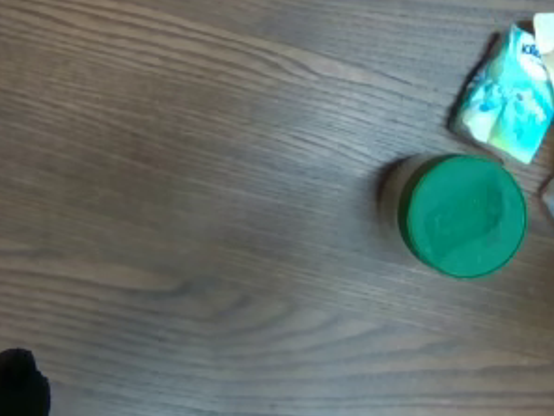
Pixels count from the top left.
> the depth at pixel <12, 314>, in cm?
Roughly 39.8 centimeters.
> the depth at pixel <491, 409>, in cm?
Roughly 40.3 centimeters.
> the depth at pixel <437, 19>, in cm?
Roughly 38.2 centimeters.
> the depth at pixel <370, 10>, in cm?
Roughly 38.1 centimeters.
